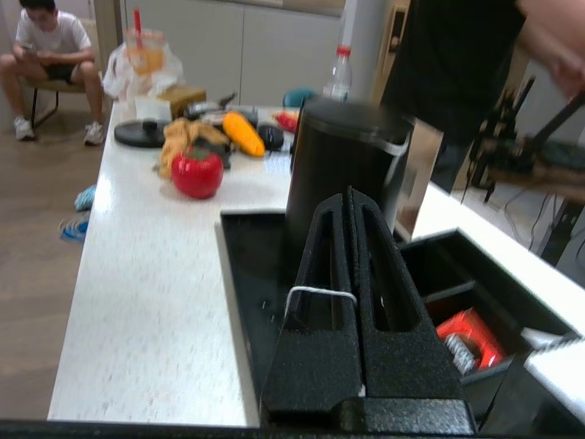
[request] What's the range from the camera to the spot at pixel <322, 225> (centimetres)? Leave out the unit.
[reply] 11.4
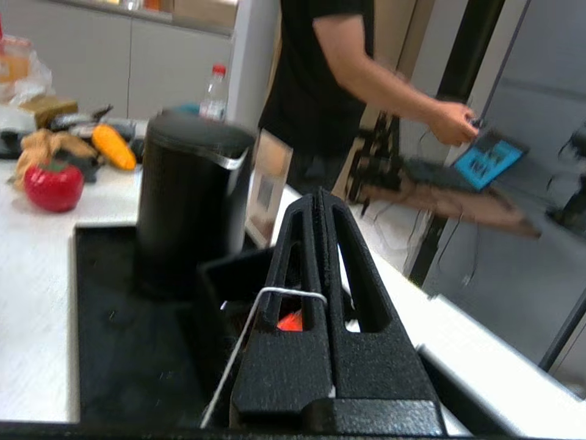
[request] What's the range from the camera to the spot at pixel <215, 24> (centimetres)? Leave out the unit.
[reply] 194.0
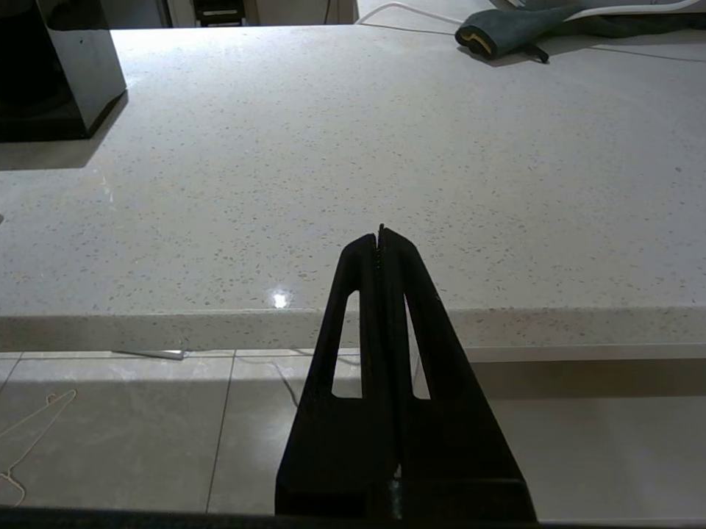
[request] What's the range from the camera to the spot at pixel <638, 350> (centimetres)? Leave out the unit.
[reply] 31.6
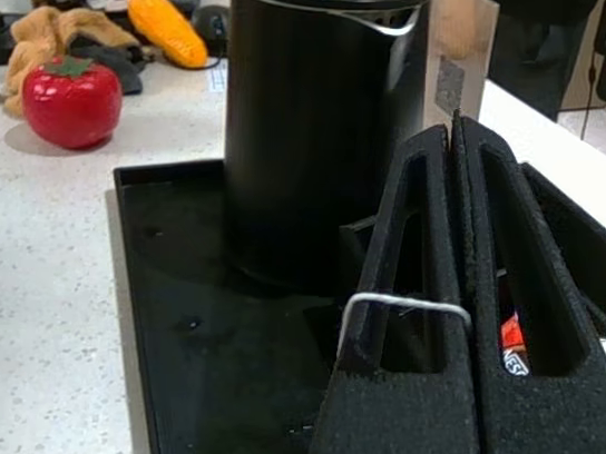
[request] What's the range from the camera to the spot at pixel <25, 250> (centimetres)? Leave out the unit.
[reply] 49.9
